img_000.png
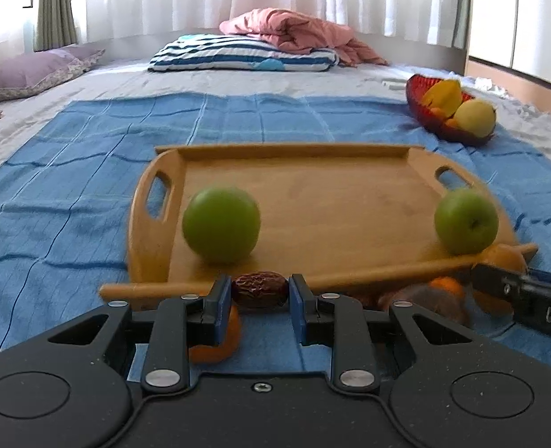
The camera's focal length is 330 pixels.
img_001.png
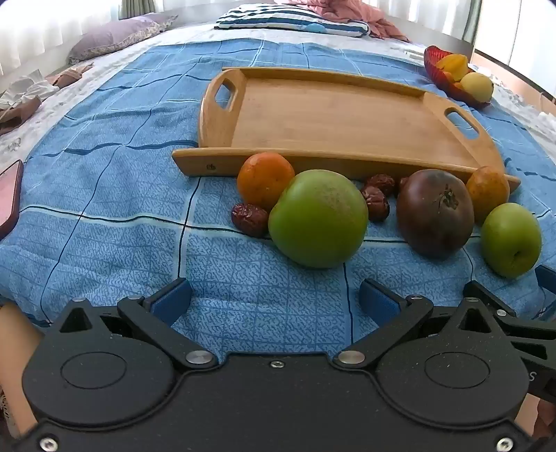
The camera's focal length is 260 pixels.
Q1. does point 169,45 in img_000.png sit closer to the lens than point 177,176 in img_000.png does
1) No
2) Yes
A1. 1

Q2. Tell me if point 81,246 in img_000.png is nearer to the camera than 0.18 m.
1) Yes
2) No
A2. 2

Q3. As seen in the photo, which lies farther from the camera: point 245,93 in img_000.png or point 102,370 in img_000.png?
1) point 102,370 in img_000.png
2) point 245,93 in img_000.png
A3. 2

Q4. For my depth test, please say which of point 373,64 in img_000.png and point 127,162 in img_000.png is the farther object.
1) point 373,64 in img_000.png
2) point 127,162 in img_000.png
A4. 1

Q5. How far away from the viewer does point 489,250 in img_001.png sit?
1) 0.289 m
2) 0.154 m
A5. 2

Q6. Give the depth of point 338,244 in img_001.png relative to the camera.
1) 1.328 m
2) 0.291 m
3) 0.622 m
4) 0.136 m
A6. 4

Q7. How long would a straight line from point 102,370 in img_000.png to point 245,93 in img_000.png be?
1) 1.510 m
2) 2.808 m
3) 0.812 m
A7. 3

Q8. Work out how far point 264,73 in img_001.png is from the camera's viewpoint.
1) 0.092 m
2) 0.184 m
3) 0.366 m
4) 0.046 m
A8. 3

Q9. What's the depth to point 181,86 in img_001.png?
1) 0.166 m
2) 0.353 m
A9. 2

